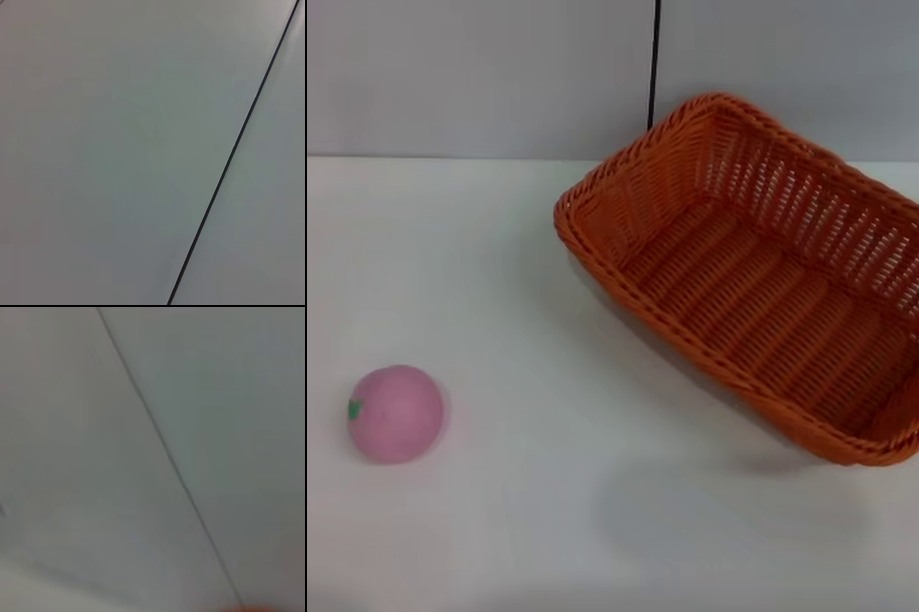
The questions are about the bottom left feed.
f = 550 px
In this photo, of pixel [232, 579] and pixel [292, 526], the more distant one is pixel [232, 579].
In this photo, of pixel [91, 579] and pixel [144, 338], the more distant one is pixel [91, 579].
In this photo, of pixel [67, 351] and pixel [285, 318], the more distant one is pixel [67, 351].
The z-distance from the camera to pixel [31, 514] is 29 inches.
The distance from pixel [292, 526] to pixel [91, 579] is 16 inches.
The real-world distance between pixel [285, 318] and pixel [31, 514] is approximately 21 inches.
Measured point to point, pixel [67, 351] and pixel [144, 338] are 4 inches apart.
